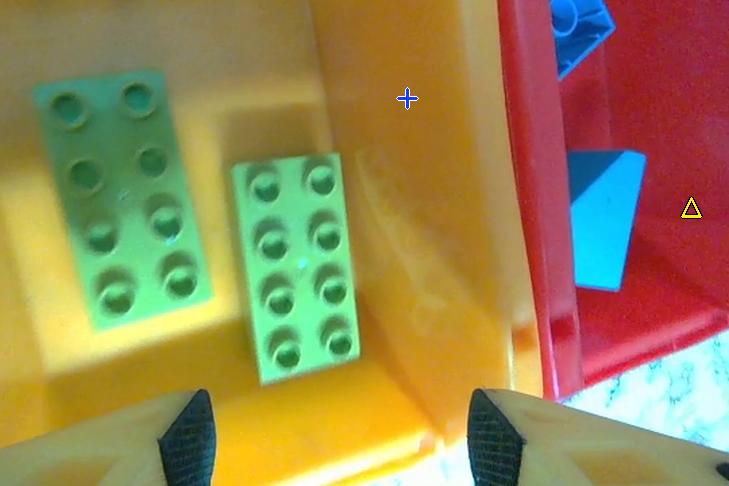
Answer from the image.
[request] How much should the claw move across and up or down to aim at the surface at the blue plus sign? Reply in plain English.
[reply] For a straight-on approach to the surface at the blue plus sign, shift the end effector 1.6 cm right and 4.4 cm up.
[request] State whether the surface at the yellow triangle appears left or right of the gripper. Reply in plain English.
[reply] Compared with the jaws, the surface at the yellow triangle is off to the right.
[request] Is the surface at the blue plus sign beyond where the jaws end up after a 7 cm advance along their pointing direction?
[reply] No.
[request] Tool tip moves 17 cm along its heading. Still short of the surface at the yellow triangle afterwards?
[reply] No.
